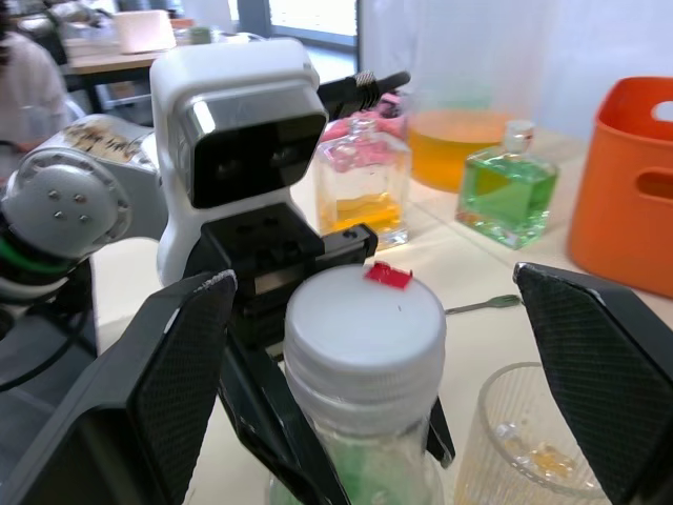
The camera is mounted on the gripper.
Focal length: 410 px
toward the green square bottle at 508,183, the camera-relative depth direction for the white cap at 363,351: farther
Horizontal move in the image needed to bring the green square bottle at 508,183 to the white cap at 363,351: left.
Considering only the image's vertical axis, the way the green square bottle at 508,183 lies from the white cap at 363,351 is up.
